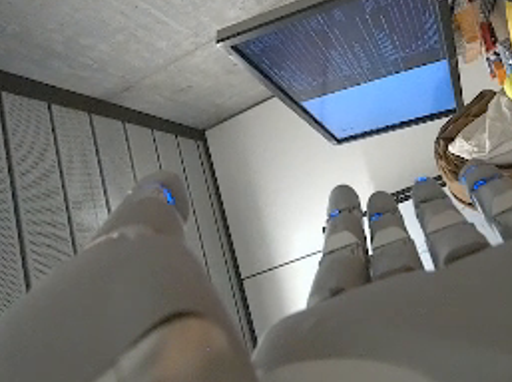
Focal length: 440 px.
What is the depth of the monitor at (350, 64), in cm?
84.3
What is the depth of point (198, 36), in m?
1.778
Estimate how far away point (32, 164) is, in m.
1.593
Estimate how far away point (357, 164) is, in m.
2.383
